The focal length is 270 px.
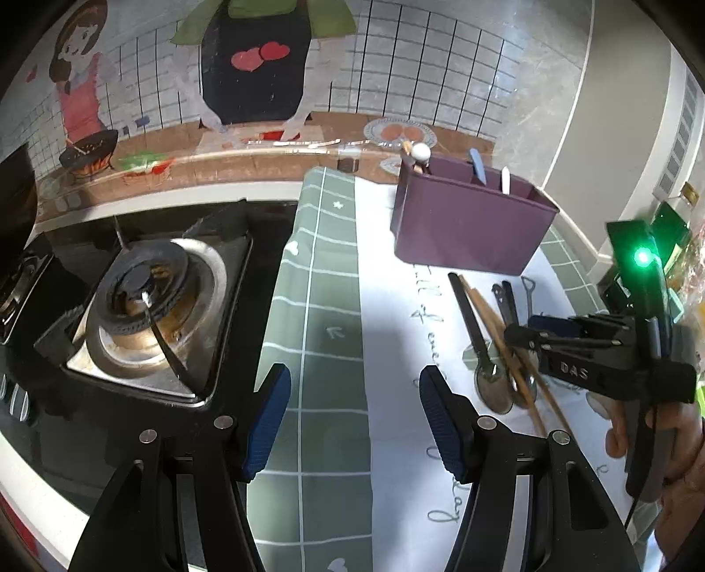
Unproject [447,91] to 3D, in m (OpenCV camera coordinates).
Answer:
(0.142, -0.312, 0.305)

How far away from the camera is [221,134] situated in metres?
0.337

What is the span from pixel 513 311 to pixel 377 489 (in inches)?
9.22

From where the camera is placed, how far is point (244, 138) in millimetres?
351

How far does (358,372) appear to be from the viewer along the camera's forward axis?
0.209 m

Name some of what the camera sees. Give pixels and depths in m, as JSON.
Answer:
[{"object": "counter", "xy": [317, 308], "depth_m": 0.238}, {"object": "stove burner", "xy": [140, 286], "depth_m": 0.192}, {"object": "green checked mat", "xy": [327, 375], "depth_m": 0.200}]

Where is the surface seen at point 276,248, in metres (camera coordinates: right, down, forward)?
(-0.085, -0.054, 0.288)

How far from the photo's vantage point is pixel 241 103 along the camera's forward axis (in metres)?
0.304

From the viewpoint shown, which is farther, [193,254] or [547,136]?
[547,136]

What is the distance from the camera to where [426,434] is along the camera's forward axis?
0.586ft

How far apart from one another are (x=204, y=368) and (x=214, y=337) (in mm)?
30

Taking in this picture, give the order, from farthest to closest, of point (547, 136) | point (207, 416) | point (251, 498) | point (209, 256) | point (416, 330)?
1. point (547, 136)
2. point (209, 256)
3. point (416, 330)
4. point (207, 416)
5. point (251, 498)

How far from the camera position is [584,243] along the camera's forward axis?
323 millimetres

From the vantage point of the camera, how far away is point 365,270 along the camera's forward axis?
11.22 inches

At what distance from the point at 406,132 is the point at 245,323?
0.360 m

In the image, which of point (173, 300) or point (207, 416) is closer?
point (207, 416)

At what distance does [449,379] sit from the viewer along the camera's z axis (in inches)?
8.41

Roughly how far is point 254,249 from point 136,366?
177 mm
